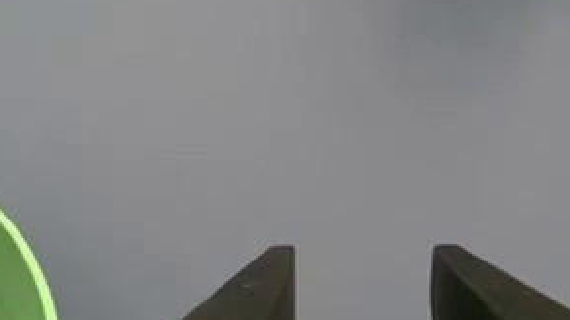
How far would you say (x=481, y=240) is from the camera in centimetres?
28.5

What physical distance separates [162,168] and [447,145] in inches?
6.05

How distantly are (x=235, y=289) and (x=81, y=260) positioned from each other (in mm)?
177

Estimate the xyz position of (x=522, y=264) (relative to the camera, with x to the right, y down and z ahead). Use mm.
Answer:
(105, 46, 275)

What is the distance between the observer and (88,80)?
348mm

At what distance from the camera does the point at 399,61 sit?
415 millimetres

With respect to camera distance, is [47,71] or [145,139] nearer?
[145,139]

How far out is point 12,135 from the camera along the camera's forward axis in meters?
0.30

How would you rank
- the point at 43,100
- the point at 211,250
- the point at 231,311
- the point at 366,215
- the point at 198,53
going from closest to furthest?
the point at 231,311
the point at 211,250
the point at 366,215
the point at 43,100
the point at 198,53

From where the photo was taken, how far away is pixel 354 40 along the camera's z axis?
0.43 meters

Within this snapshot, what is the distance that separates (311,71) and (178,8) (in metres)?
0.11

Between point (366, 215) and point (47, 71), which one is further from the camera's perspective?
point (47, 71)

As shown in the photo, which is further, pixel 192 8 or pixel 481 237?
pixel 192 8

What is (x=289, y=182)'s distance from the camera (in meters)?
0.30

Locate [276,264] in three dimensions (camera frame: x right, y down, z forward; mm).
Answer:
(-1, 16, 98)

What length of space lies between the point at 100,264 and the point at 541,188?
22.0 cm

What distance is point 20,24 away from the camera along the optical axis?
389 mm

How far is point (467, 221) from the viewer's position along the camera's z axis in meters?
0.29

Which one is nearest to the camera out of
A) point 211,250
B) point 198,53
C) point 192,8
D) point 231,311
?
point 231,311

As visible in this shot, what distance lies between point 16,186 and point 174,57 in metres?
0.14

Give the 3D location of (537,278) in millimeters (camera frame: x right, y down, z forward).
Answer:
(110, 51, 269)

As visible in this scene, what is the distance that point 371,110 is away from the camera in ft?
1.19

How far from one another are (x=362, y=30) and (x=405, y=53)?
3.9cm
